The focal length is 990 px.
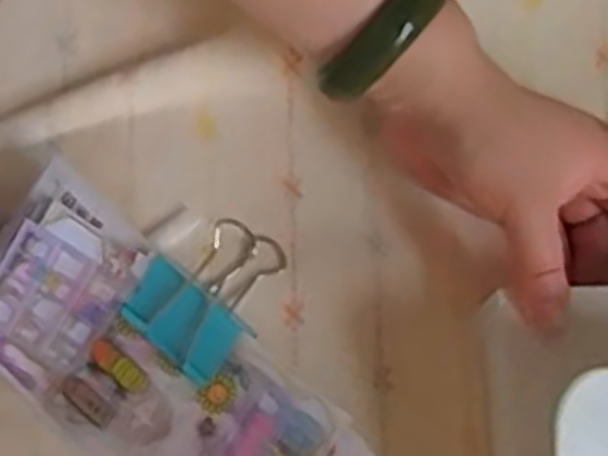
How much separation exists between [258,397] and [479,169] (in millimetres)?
132

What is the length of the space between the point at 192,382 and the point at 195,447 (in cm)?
2.8

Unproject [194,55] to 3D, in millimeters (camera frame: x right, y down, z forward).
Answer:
(-52, -82, 475)

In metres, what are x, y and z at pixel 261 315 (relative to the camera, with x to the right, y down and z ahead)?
(-0.019, 0.039, 0.446)

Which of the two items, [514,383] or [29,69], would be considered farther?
[29,69]

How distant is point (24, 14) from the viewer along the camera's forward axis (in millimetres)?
493

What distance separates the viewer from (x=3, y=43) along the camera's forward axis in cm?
49.4

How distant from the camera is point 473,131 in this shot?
410 millimetres

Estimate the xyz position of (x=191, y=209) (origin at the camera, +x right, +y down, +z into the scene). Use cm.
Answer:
(-5.3, -0.9, 46.5)

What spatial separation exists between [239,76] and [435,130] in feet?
0.362

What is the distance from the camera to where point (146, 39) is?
48.4 centimetres

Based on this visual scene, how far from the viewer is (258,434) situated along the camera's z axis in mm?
416

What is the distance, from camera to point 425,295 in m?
0.454

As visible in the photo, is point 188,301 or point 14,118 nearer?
point 188,301

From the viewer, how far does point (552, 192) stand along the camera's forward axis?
414 mm

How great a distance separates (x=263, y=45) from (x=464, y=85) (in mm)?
111

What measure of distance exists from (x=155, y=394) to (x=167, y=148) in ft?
0.392

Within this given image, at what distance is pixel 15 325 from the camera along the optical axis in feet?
1.460

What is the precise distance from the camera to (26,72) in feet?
1.608

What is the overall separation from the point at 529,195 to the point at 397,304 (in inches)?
3.22
